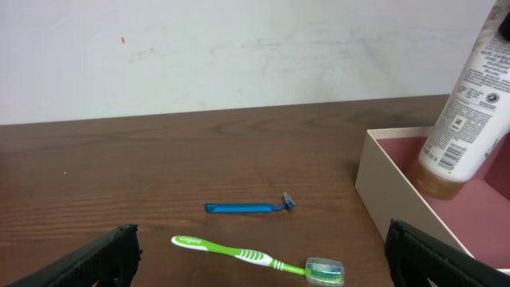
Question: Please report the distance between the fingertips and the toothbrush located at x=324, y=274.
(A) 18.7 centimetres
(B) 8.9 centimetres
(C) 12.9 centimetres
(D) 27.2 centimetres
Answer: A

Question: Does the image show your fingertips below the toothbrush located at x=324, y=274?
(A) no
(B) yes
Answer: A

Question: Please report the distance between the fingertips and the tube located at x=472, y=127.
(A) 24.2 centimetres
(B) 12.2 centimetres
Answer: A

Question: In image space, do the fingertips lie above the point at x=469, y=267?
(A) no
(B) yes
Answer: B

